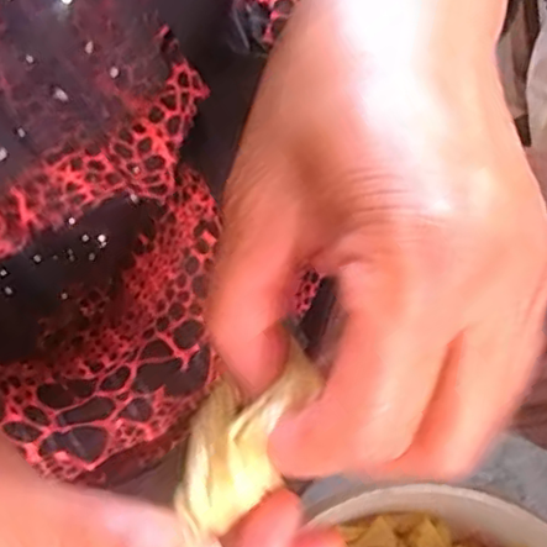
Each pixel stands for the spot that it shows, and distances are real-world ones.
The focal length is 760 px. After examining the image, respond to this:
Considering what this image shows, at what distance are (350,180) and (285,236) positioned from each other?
0.082 ft

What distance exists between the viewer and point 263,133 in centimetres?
18.0

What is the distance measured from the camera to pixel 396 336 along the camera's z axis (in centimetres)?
15.0

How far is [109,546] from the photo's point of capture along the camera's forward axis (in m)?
0.173

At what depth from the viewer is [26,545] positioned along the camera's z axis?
0.172 m

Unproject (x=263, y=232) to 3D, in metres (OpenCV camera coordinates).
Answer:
(-0.002, -0.009, 0.180)

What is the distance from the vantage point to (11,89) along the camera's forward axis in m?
0.184

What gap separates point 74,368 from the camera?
271mm

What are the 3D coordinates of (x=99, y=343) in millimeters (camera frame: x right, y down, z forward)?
(-63, 26, 276)

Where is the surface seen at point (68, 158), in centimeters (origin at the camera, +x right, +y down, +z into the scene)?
(-5.2, -2.8, 20.1)

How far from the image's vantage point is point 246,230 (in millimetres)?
182

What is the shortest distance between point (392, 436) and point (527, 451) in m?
0.639

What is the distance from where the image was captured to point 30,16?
0.173 metres

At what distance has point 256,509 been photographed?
0.195 metres
